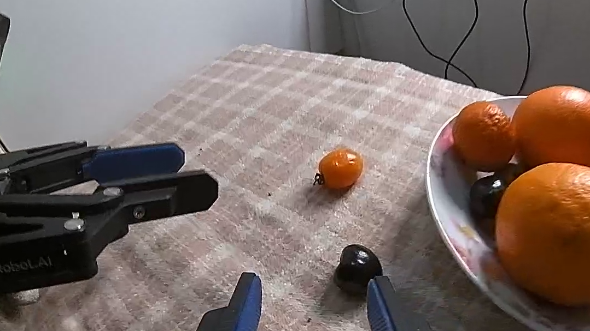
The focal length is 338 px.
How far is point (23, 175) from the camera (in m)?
0.127
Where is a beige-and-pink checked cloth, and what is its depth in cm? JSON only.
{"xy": [253, 110], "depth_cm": 30.5}
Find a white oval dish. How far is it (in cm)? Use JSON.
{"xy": [440, 181], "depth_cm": 16.7}
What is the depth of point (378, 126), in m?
0.257
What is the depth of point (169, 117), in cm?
33.5
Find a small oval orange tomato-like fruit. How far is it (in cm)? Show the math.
Position in the image: (340, 167)
Edges: (329, 189), (350, 148)
Apparent span = √((350 − 329)² + (189 − 148)²) = 46 px
Physical span ≈ 3.0 cm
Distance = focal length × physical span / apparent span = 338 × 3.0 / 46 = 22.0 cm
